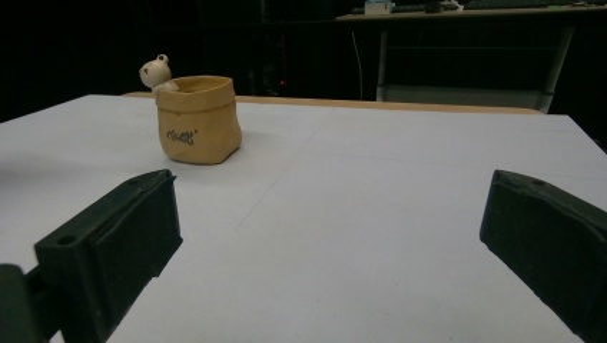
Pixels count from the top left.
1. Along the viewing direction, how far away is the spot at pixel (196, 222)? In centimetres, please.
23.9 centimetres.
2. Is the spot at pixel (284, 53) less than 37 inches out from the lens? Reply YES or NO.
NO.
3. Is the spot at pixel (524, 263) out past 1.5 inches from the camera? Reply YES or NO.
YES.
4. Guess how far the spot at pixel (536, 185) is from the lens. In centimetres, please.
7.6 centimetres.
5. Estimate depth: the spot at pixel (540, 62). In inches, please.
56.1 inches.
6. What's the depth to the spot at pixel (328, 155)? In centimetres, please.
32.4 centimetres.
